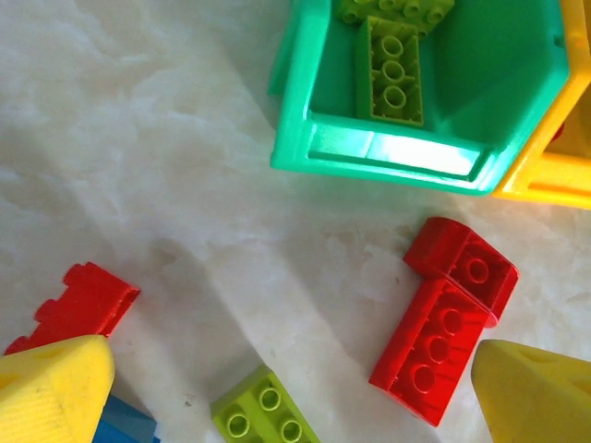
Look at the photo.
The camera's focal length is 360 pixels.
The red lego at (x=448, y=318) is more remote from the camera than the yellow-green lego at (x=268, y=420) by 32 mm.
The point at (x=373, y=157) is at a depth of 175 mm.
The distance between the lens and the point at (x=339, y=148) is 169 mm.
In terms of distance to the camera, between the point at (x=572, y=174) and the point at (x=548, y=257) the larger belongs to the point at (x=548, y=257).
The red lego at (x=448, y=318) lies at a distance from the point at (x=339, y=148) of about 103 mm.
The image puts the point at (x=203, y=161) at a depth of 190 mm.
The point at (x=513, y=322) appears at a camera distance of 217 mm.
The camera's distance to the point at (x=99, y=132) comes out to 180 mm.
